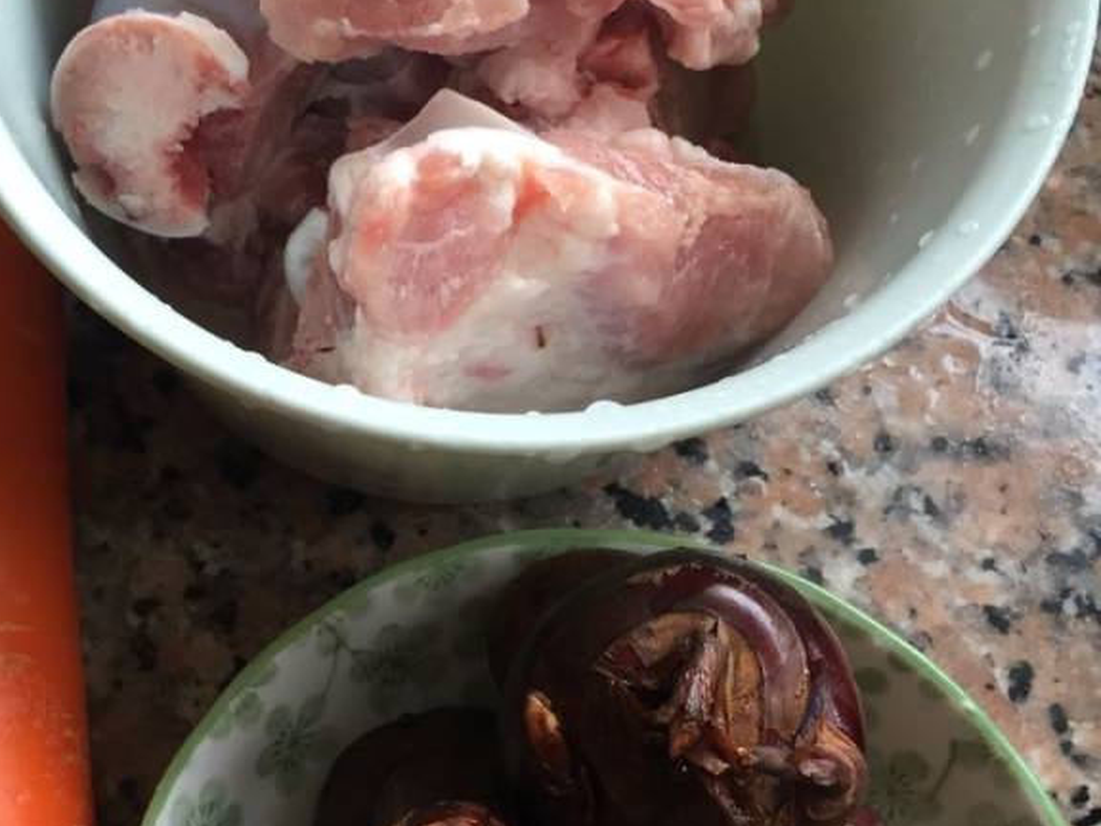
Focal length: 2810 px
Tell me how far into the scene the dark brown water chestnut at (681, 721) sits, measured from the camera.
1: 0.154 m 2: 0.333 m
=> 2
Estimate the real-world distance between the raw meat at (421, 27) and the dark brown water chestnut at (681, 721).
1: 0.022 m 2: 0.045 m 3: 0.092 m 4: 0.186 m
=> 3
